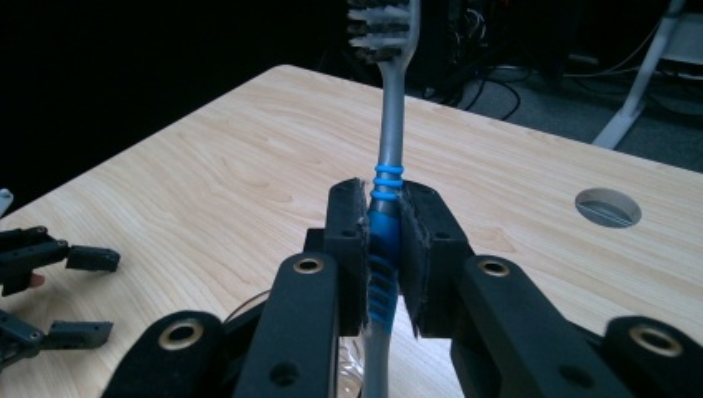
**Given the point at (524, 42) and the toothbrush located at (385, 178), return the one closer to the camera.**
the toothbrush located at (385, 178)

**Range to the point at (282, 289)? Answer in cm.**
6.6 cm

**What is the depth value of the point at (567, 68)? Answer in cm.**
170.6 cm

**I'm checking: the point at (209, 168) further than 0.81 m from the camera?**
no

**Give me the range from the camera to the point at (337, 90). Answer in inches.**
21.4 in

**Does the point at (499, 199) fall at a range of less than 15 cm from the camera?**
no

